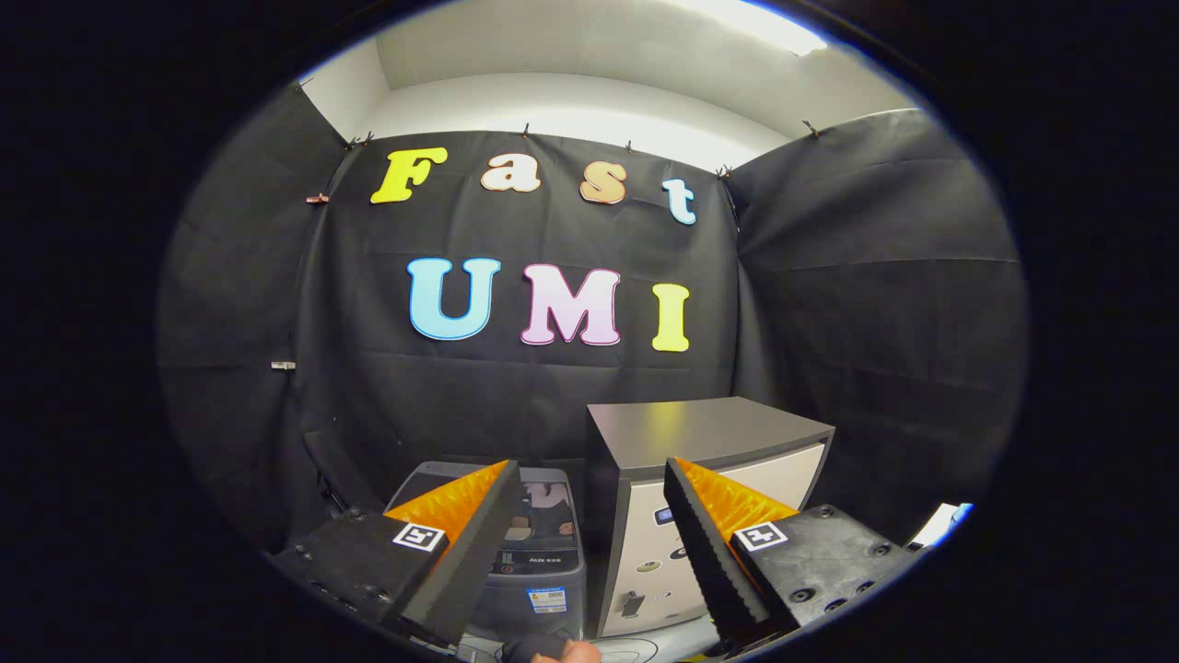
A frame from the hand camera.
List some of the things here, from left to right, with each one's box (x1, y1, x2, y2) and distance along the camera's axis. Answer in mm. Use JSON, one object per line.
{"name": "black curtain", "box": [297, 132, 738, 506], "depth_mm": 799}
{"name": "yellow letter F", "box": [370, 147, 448, 204], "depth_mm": 825}
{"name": "blue letter U", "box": [407, 258, 500, 341], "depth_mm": 873}

